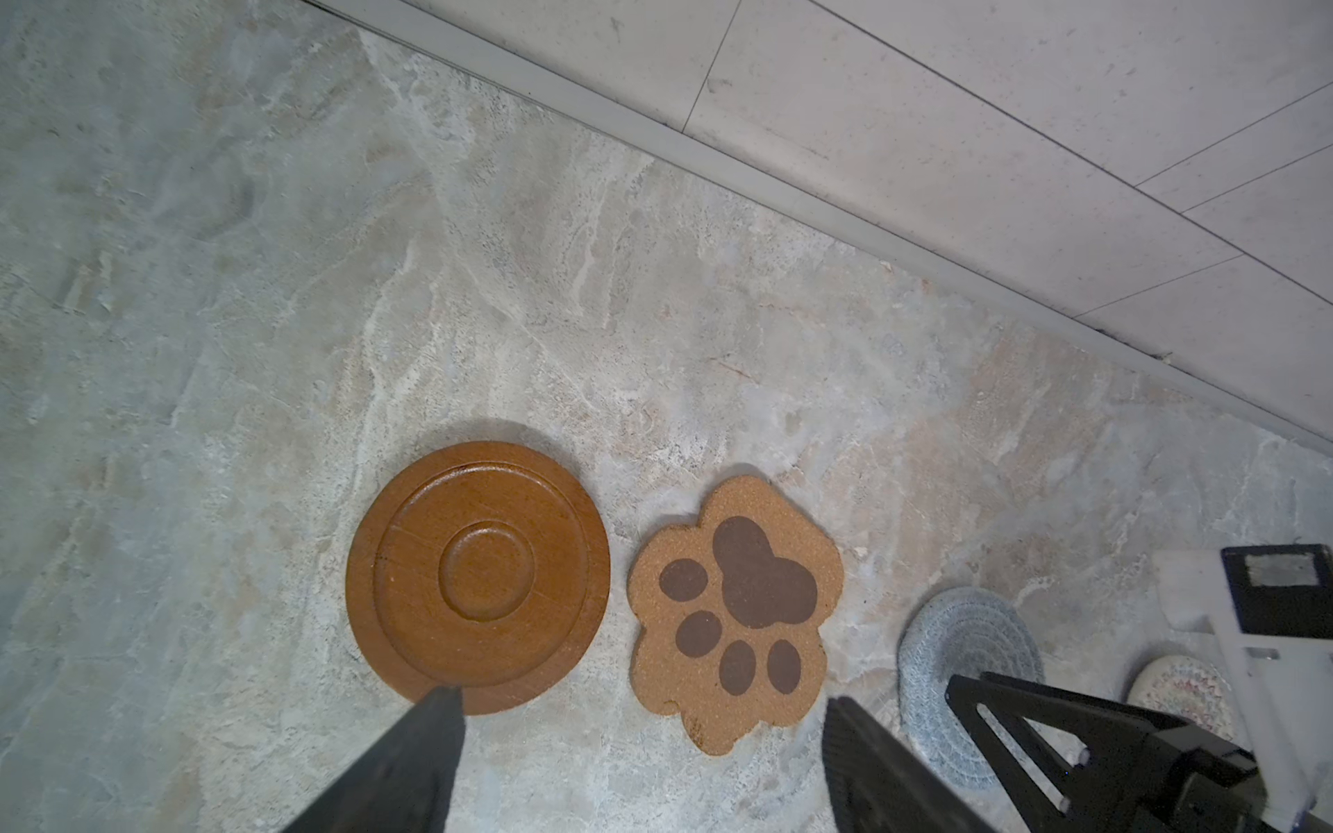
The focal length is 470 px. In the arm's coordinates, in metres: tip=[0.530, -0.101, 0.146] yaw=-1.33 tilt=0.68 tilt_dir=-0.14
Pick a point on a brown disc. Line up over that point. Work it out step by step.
Brown disc: pixel (477, 576)
Going straight down, the gripper lands at: (570, 596)
Error right in the image ≈ -0.041 m
Error up in the image ≈ 0.009 m
Image right, in the arm's axes = (cos(yaw), sin(yaw)) = (cos(-1.33), sin(-1.33)) = (0.238, -0.971)
Image up, in the arm's axes = (-sin(yaw), cos(yaw)) = (0.971, 0.238)
Move = error right × image right + error up × image up = -0.041 × (0.238, -0.971) + 0.009 × (0.971, 0.238) = (-0.001, 0.042) m
Goal = tip + move = (0.530, -0.101) + (-0.001, 0.042) = (0.529, -0.059) m
Length of the move = √((-0.001)² + 0.042²) = 0.042 m
Lined up already (within 0.02 m)? 0.042 ≥ 0.02, so no
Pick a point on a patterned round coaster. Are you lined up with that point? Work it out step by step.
Patterned round coaster: pixel (1175, 692)
Going straight down, the gripper lands at: (570, 596)
Error right in the image ≈ 0.412 m
Error up in the image ≈ -0.079 m
Image right, in the arm's axes = (cos(yaw), sin(yaw)) = (cos(-1.33), sin(-1.33)) = (0.238, -0.971)
Image up, in the arm's axes = (-sin(yaw), cos(yaw)) = (0.971, 0.238)
Move = error right × image right + error up × image up = 0.412 × (0.238, -0.971) + (-0.079) × (0.971, 0.238) = (0.021, -0.419) m
Goal = tip + move = (0.530, -0.101) + (0.021, -0.419) = (0.551, -0.520) m
Length of the move = √(0.021² + (-0.419)²) = 0.420 m
Lined up (within 0.02 m)? 0.420 ≥ 0.02, so no
